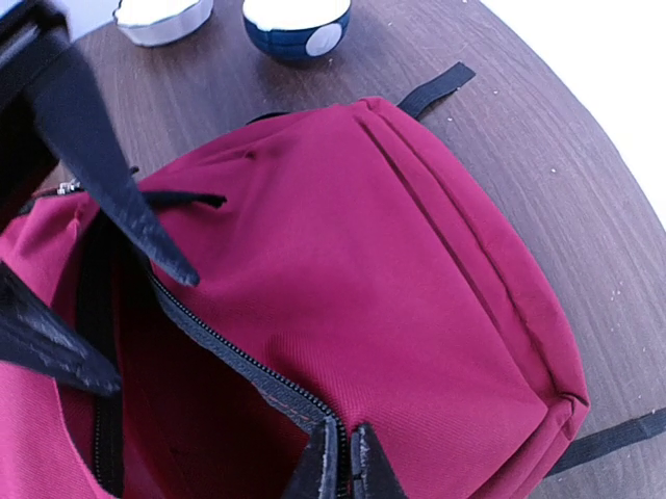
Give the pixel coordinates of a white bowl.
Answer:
(160,11)

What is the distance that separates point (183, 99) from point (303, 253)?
0.859 feet

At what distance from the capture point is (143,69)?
34.3 cm

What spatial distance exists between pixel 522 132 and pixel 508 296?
0.686 ft

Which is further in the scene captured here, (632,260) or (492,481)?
(632,260)

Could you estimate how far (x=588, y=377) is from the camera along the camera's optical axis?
0.246 meters

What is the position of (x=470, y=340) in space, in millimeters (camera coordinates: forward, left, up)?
(183, -74, -52)

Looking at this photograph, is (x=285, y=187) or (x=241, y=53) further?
(x=241, y=53)

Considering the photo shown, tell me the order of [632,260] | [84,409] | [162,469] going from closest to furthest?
[84,409] < [162,469] < [632,260]

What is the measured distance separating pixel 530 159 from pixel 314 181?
247 mm

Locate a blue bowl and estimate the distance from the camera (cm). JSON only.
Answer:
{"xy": [297, 19], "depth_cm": 28.5}

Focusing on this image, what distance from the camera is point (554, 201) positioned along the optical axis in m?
0.304

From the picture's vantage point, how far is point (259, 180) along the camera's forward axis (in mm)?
200

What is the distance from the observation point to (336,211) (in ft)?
0.642

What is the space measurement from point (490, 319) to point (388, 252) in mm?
75

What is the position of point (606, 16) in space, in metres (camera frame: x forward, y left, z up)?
(0.283, -0.334, 0.288)

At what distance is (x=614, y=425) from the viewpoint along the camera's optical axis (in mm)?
230

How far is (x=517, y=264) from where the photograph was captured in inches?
8.69

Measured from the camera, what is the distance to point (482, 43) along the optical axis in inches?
15.07
